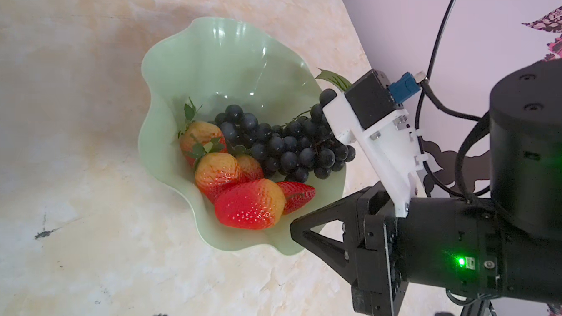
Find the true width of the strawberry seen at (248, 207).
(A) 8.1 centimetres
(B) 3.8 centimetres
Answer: (B) 3.8 centimetres
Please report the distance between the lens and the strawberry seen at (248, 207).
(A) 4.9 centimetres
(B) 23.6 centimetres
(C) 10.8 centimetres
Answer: (B) 23.6 centimetres
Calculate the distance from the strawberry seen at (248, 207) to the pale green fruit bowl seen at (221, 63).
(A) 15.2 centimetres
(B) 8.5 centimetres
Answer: (A) 15.2 centimetres
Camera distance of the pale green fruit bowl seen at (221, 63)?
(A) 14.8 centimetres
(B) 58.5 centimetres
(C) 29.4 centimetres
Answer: (C) 29.4 centimetres
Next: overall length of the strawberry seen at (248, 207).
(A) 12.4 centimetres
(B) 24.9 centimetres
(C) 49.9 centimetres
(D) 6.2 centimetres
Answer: (D) 6.2 centimetres
